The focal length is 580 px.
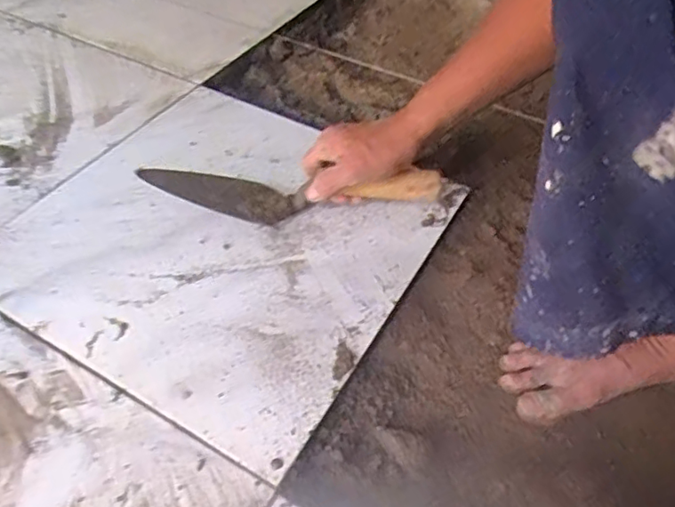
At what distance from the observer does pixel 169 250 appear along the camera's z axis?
1.881ft

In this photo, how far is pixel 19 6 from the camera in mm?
945

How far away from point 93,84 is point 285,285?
0.445m

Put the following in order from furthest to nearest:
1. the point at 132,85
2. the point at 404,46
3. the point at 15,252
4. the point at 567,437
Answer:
the point at 404,46 → the point at 132,85 → the point at 15,252 → the point at 567,437

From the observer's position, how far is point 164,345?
1.642ft

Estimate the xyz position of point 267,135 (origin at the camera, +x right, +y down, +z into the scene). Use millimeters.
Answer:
(-86, -144, 698)

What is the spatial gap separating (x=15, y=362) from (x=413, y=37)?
2.750 feet

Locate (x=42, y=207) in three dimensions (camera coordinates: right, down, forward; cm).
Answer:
(-32.0, -5.0, 61.6)

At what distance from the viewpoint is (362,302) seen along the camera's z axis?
21.38 inches

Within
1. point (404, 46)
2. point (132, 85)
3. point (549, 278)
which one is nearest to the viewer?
point (549, 278)

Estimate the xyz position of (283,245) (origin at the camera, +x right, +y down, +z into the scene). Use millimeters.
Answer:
(-56, -8, 586)

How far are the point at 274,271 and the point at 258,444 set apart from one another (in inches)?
6.91

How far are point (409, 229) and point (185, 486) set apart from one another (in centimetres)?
32.8

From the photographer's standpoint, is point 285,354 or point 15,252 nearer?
point 285,354

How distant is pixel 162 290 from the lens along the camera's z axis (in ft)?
1.774

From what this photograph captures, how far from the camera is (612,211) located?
37.4cm

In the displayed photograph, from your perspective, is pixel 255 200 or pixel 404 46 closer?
pixel 255 200

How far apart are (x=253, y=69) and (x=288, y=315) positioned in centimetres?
46.7

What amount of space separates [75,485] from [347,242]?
325 millimetres

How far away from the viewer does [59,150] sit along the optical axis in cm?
67.9

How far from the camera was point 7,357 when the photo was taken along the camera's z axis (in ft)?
1.614

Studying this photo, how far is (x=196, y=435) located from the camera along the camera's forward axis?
449 mm

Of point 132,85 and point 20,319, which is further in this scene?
point 132,85
